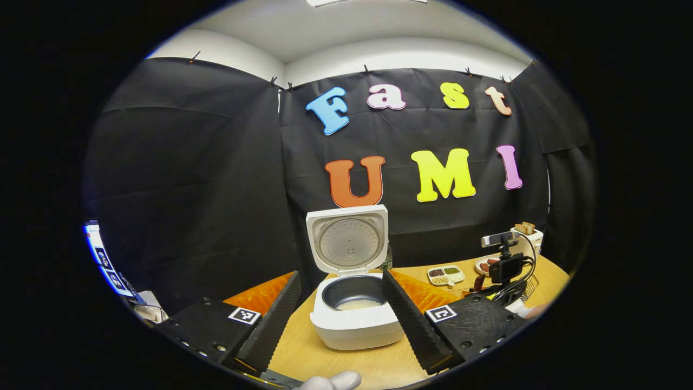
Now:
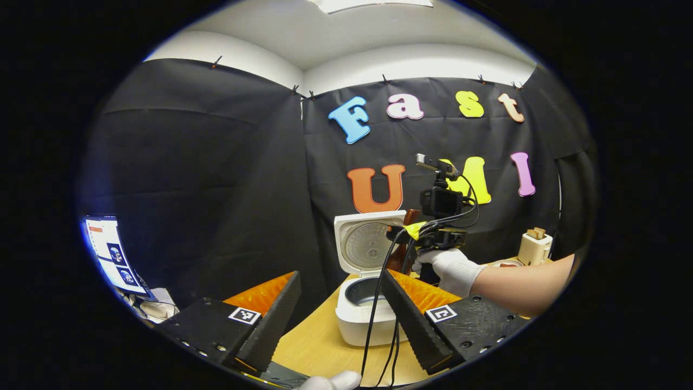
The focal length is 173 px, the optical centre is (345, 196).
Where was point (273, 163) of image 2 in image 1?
[247, 157]
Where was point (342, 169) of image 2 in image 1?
[319, 161]
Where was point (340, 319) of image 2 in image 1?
[313, 323]
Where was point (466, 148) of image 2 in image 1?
[450, 140]
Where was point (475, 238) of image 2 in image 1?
[459, 233]
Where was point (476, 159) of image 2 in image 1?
[460, 151]
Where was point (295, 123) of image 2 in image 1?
[271, 115]
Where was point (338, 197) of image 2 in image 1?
[315, 191]
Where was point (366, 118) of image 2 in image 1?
[345, 108]
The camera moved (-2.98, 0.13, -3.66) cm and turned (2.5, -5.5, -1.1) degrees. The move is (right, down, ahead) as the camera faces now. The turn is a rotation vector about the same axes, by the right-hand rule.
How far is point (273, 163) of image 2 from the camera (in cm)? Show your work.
Match in image 1: (247, 157)
Lens distortion: too large to triangulate
Estimated depth ≈ 79.2 cm
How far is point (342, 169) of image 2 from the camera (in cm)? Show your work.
Match in image 1: (319, 161)
Lens distortion: small
Corrected for the turn = (319, 161) rotated by (-2.5, 5.5, 1.1) degrees = (337, 169)
Disparity in x = 337 − 342 = -5 px, too small to triangulate
Estimated depth ≈ 95.7 cm
